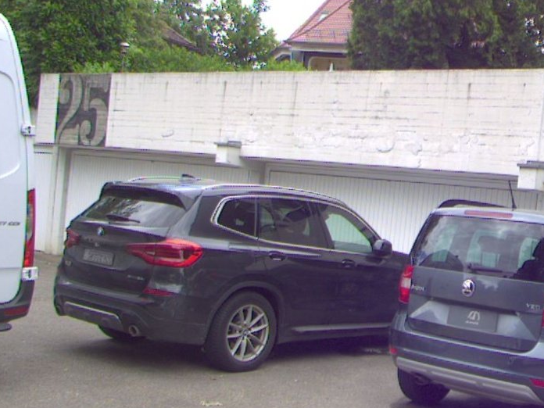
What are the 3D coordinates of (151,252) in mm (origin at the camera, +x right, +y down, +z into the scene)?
(-952, 387, 6755)

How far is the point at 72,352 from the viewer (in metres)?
7.55

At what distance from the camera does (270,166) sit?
13.2m

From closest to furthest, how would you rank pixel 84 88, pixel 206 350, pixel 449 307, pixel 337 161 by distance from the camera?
pixel 449 307, pixel 206 350, pixel 337 161, pixel 84 88

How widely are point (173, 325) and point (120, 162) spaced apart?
9768 millimetres

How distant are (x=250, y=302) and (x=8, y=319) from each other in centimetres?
191

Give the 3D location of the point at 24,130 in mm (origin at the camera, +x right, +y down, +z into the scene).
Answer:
(-1731, -502, 6253)

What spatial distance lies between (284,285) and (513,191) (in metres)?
4.21

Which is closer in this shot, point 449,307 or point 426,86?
point 449,307

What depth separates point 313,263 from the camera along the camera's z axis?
7.61 m

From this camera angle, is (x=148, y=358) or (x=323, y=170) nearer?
(x=148, y=358)

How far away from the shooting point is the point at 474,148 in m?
9.82

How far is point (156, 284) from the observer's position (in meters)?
6.64

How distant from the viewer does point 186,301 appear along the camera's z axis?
662 centimetres

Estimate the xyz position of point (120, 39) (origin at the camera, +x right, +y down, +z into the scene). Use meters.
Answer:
(-2.99, -3.24, 17.46)

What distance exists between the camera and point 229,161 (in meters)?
12.7

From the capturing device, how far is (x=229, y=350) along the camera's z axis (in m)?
6.92

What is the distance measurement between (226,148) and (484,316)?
790 cm

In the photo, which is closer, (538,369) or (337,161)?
(538,369)

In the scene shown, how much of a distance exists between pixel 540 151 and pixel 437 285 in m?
4.29

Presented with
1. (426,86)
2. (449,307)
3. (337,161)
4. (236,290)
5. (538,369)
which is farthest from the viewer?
(337,161)

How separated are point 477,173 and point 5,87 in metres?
5.71

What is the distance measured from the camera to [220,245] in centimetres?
685
